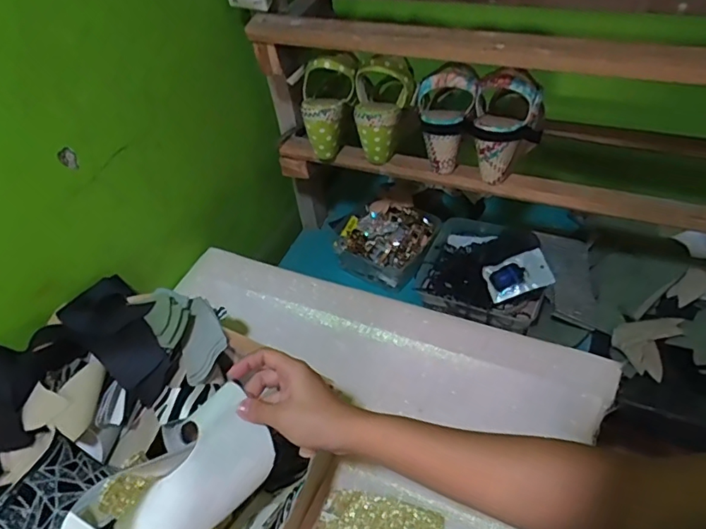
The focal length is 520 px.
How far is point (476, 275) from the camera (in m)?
0.83
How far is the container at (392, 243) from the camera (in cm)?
94.7
